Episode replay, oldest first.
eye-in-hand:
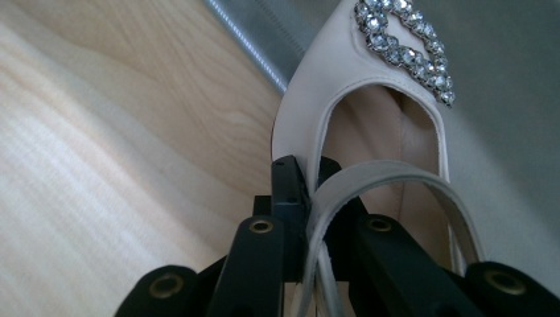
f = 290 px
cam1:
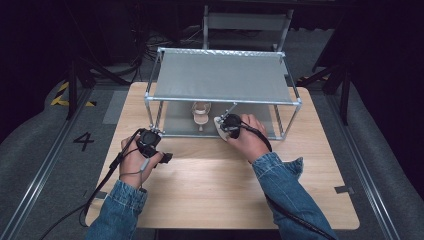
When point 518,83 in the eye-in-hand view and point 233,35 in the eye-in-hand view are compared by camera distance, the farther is point 518,83 in the eye-in-hand view.
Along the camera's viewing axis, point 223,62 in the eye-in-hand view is 6 inches out.
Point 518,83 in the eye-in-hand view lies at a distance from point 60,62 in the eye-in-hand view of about 11 inches.
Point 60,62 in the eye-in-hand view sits 6 inches from the camera.
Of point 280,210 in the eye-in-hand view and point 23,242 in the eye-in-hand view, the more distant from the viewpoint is point 23,242 in the eye-in-hand view.
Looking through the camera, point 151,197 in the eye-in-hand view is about 6 inches away.
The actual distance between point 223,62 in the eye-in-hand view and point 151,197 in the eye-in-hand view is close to 3 inches.
